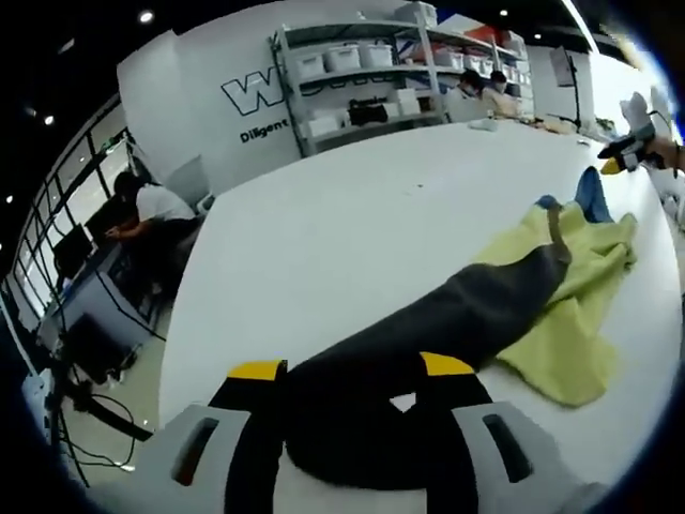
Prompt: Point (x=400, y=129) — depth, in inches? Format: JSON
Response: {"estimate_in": 92.6}

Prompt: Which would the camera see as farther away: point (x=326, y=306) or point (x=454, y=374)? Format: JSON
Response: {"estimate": "point (x=326, y=306)"}

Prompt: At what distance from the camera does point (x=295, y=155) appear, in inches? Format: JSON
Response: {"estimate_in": 90.4}

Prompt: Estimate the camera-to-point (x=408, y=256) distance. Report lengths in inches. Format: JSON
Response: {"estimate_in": 10.4}

